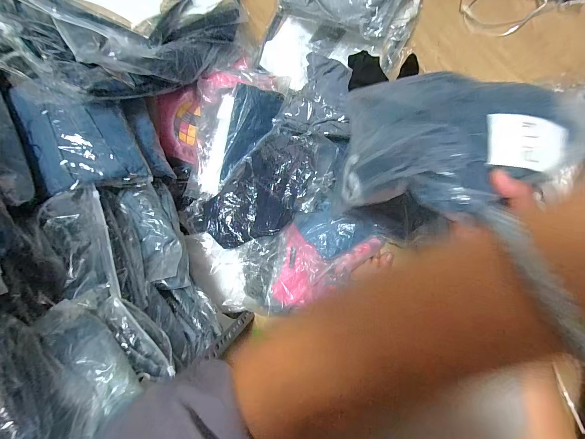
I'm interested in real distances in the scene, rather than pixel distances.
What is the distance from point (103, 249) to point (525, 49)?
933mm

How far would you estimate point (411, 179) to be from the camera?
0.32 m

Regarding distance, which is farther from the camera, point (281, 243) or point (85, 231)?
point (281, 243)

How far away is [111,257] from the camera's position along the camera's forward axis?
39.3 cm

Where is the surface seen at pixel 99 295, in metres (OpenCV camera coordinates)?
(-0.261, 0.102, 0.365)

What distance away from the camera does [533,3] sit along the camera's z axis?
1.895 feet

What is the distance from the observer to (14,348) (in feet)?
0.93

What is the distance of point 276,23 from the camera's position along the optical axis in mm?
627

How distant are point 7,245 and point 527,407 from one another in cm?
60.1

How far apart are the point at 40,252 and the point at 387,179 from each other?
0.47 meters

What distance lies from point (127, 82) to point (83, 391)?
46.0 cm

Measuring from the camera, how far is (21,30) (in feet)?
1.40

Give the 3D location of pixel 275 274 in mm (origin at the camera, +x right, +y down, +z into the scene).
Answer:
(-37, 121, 595)

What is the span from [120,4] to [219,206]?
0.39 meters

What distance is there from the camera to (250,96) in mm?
572

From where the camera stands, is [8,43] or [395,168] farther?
[8,43]

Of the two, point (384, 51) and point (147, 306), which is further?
point (384, 51)

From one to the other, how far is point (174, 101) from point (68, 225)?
319 millimetres

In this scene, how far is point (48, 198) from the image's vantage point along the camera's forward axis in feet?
1.29

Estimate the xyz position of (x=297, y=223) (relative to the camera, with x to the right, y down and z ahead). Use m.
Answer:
(0.011, 0.009, 0.585)

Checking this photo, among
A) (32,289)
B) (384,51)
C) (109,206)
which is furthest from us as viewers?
(384,51)

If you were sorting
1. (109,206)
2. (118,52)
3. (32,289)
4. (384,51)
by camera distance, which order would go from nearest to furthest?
(32,289)
(118,52)
(109,206)
(384,51)

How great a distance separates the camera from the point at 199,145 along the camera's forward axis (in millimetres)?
590
